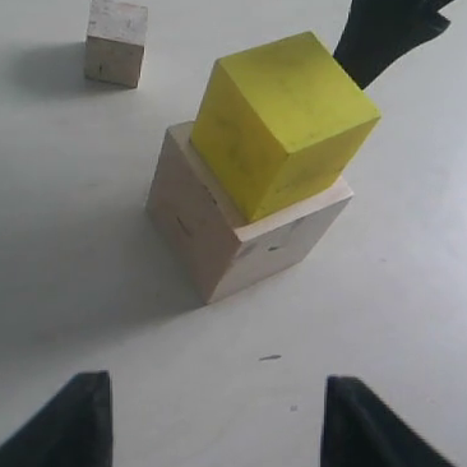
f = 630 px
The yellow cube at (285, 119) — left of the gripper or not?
No.
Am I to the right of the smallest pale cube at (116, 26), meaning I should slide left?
Yes.
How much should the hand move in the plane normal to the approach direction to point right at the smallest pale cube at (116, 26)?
Left: 7.0 centimetres, then up: 6.6 centimetres.
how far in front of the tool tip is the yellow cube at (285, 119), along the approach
18.3 centimetres.
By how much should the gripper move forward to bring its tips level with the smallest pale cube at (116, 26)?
35.2 centimetres.
